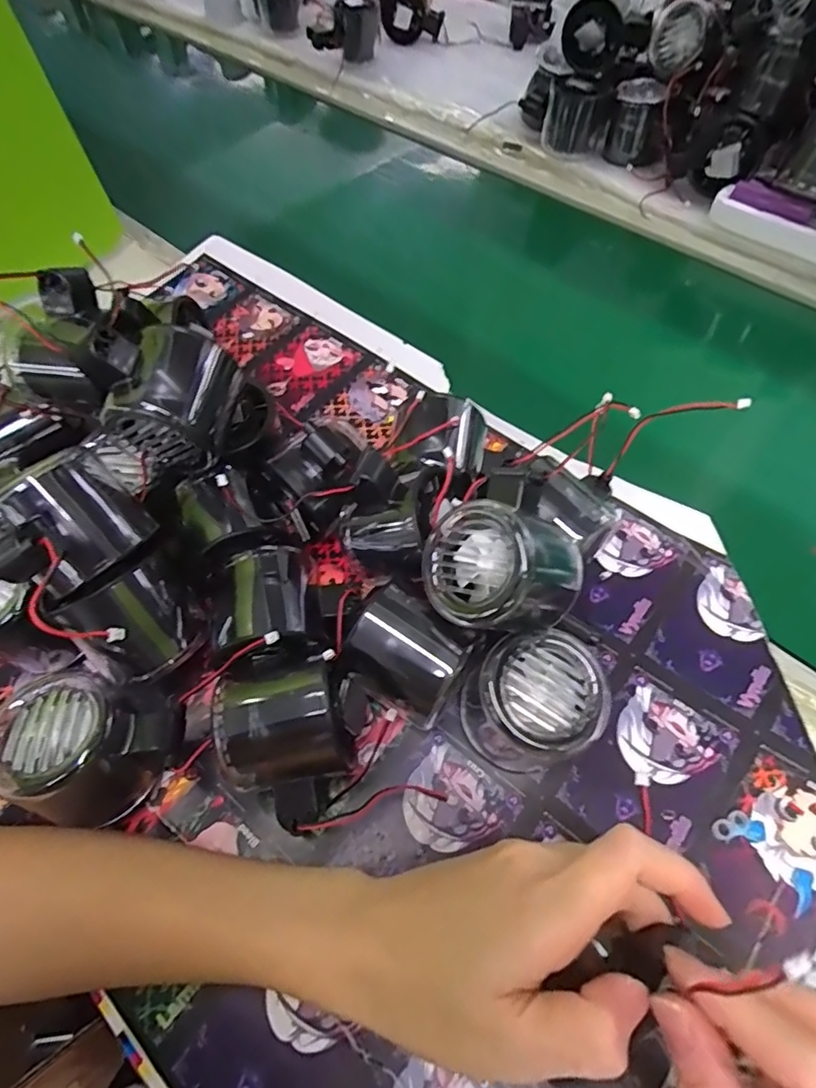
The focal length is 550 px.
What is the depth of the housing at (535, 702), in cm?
26.0
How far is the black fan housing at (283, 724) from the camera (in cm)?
26.4
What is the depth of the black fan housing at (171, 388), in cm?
28.5
